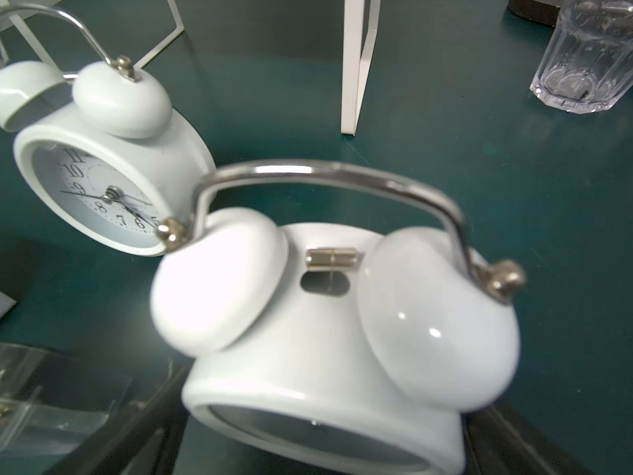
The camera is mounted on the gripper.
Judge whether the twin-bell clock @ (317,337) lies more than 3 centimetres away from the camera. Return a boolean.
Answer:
True
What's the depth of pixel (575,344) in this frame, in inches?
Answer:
5.6 inches
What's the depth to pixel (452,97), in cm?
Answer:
27.2 centimetres
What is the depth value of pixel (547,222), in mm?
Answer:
185 millimetres
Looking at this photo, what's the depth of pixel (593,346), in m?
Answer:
0.142 metres
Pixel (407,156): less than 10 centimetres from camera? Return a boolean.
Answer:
False
